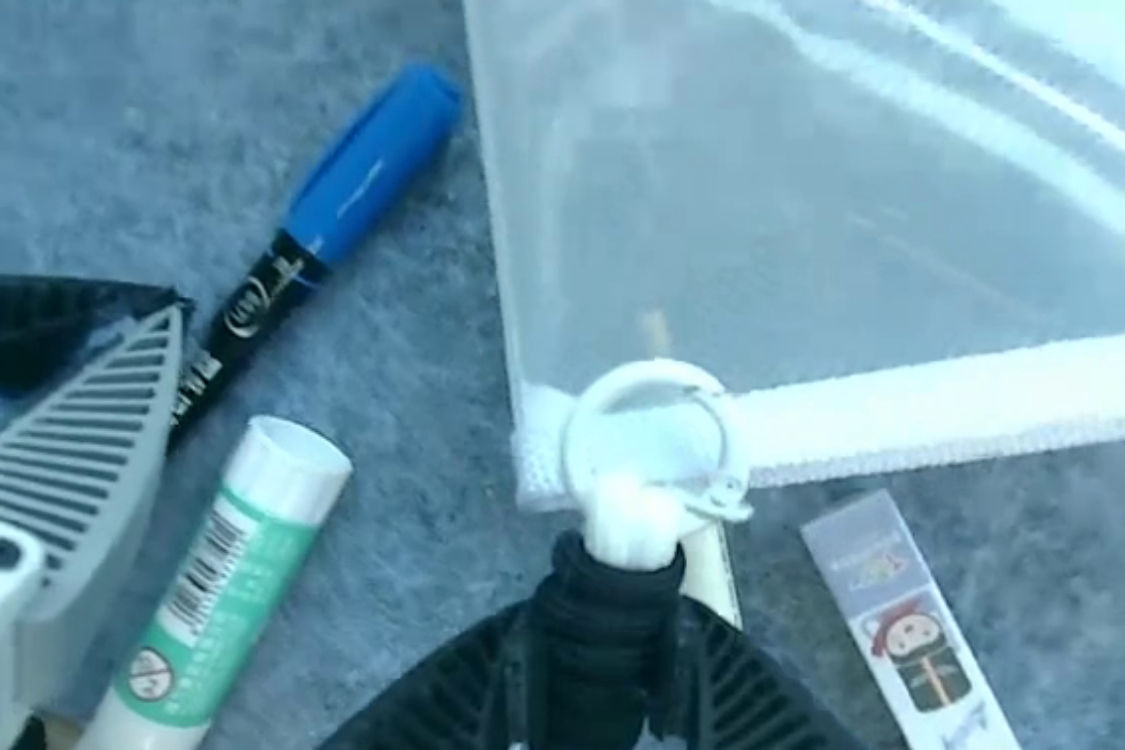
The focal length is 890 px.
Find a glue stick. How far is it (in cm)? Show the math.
Pixel: (209, 586)
Endpoints: (164, 598), (255, 646)
Size in the image = √((255 - 164)² + (646 - 598)²) = 103 px
Real size ≈ 1.9 cm
Depth = focal length · real size / size in the image = 890 · 1.9 / 103 = 16.4 cm
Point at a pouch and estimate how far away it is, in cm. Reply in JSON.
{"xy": [881, 179], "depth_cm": 16.1}
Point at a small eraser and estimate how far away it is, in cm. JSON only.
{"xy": [911, 665], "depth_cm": 15.0}
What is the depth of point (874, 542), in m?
0.15
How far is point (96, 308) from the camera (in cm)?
16.4
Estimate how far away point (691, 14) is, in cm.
16.4
